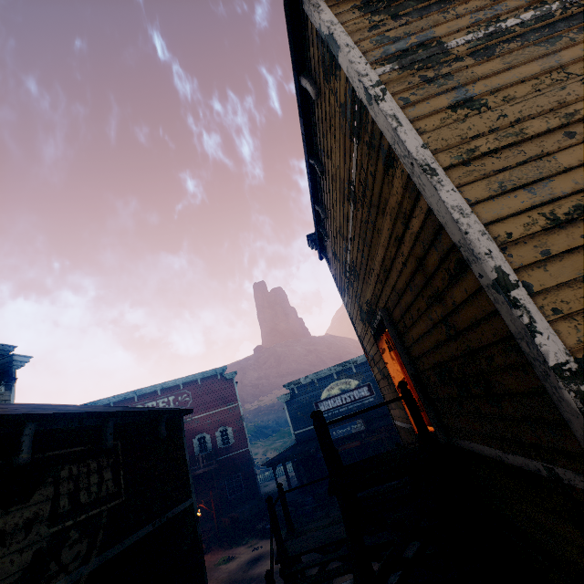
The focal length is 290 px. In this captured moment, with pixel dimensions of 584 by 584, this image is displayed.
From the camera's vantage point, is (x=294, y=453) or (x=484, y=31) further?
(x=294, y=453)

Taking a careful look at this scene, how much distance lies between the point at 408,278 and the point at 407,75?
7.46 feet

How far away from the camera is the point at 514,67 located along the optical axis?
2926 millimetres

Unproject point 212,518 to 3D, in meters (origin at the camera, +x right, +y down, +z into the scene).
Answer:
(-6.33, 17.97, 23.14)

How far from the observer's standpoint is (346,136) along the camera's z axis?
4.28m

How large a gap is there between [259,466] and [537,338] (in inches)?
1948

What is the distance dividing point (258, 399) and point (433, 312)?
77527mm

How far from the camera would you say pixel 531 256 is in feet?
7.27

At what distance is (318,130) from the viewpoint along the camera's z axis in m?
5.60

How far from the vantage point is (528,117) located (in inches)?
105

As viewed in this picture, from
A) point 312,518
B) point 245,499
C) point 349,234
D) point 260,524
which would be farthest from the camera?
point 245,499

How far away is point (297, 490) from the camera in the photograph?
2325cm

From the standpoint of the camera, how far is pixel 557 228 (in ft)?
7.48

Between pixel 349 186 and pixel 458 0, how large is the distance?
2451mm

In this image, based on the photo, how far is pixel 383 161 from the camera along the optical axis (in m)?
3.33

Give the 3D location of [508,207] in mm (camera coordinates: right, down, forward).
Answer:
(1773, -690, 2389)

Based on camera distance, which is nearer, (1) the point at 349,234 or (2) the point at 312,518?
(1) the point at 349,234

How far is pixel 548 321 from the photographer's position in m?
2.04

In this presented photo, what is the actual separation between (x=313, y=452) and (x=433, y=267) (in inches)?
852

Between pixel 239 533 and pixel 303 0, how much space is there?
2787 centimetres

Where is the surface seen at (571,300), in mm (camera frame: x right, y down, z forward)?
(1981, 61, 2068)

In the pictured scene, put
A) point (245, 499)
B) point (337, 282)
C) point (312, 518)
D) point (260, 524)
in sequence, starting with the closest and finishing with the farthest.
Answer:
1. point (337, 282)
2. point (312, 518)
3. point (260, 524)
4. point (245, 499)

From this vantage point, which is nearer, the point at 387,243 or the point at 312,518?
the point at 387,243
